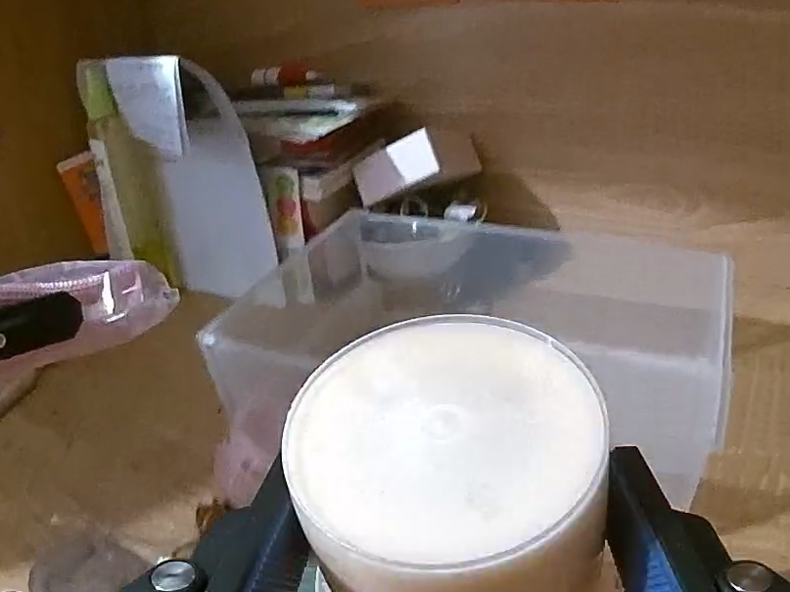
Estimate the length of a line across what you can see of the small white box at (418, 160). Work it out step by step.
True size ~ 9.5 cm
Edge pixels: (355, 179), (472, 144)
Size in the image = sqrt((472 - 355)**2 + (179 - 144)**2) = 122 px
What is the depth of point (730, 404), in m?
0.329
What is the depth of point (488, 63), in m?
0.436
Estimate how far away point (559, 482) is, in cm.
8.6
